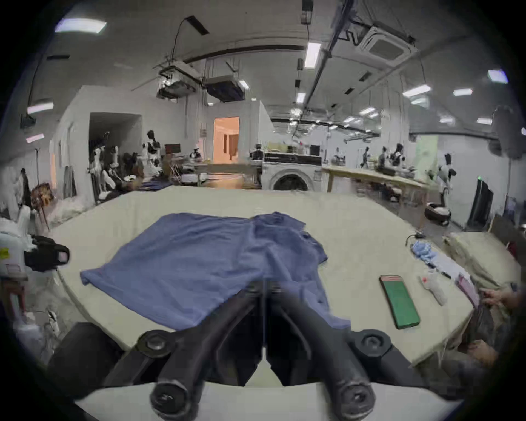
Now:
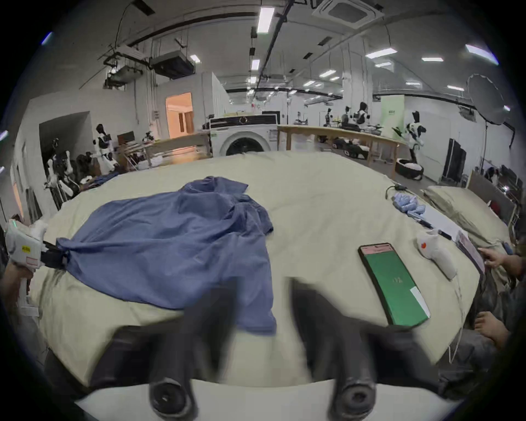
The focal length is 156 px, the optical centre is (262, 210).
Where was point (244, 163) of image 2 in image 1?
[297, 202]
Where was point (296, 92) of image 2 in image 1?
[336, 127]
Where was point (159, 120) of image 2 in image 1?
[206, 139]
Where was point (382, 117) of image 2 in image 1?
[416, 159]
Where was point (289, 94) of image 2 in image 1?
[329, 129]
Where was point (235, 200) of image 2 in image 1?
[301, 235]
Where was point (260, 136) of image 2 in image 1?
[305, 174]
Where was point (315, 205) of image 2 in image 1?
[353, 245]
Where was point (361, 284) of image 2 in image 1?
[379, 297]
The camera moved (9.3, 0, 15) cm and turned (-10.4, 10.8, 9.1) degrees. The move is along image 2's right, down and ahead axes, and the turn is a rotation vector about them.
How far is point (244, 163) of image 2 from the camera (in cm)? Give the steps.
Match in image 1: (297, 202)
Lens distortion: small
Without the rotation = (297, 202) rotated by (10.4, -10.8, -9.1) degrees = (264, 170)
Parallax in x = 264 − 244 = 20 px
Pixels from centre = 264 − 262 = 2 px
Depth = (focal length × move right − pixels from centre × move ahead) / parallax = (156 × 9.3 − 2 × 15) / 20 = (1450.8 − 30) / 20 = 1420.8 / 20 = 71.0 cm
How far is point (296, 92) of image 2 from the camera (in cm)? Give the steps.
Match in image 1: (336, 127)
Lens distortion: too large to triangulate
Depth by eye ≈ 597.7 cm
